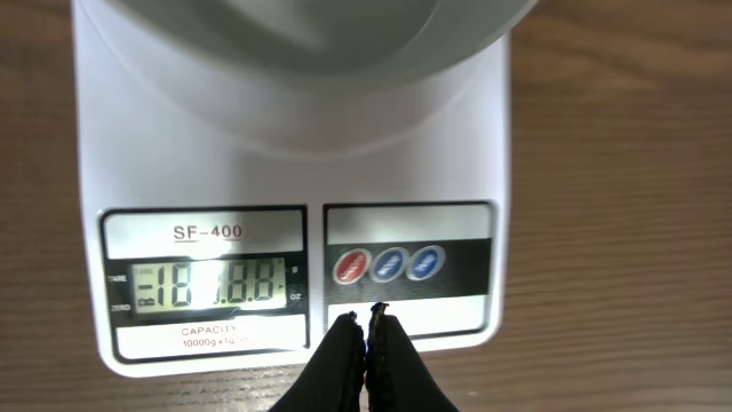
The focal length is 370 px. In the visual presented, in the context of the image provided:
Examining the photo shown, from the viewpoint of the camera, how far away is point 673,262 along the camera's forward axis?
0.618ft

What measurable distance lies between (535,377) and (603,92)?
14.1cm

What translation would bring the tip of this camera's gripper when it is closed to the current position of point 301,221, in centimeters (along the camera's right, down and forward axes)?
(-2.3, -2.8, 3.9)

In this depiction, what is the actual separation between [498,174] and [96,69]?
146 mm

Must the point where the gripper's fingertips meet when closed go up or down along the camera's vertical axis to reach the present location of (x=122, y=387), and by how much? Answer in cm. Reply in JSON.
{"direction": "down", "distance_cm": 3.7}

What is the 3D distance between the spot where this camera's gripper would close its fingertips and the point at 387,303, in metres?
0.05

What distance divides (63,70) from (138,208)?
65mm

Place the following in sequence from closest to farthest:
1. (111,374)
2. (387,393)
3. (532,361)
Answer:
(387,393), (111,374), (532,361)

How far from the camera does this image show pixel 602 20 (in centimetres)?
17.8

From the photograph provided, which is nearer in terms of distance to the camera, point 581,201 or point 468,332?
point 468,332

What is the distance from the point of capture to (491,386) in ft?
0.56

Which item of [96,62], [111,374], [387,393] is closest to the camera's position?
[387,393]

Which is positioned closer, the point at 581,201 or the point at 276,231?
the point at 276,231

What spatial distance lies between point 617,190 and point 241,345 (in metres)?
0.18

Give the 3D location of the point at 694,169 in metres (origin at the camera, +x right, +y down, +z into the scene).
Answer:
(0.168, -0.019, 0.190)

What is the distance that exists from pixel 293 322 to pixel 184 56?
0.10 metres

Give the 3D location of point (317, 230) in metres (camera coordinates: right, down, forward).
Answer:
(-0.019, 0.009, 0.136)

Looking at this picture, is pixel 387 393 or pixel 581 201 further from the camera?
pixel 581 201

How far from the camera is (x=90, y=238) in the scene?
122 millimetres

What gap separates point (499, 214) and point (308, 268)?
7.8cm

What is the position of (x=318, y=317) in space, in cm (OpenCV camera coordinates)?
(-1.9, 4.2, 14.1)

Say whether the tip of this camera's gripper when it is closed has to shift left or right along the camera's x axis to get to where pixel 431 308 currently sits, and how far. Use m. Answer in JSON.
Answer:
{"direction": "right", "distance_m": 0.026}

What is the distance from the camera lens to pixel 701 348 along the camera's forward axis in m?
0.19

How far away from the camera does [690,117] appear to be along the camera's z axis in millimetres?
188

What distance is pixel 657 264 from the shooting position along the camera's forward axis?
18.7 centimetres

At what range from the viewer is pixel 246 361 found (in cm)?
13.8

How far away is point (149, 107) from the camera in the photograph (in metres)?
0.12
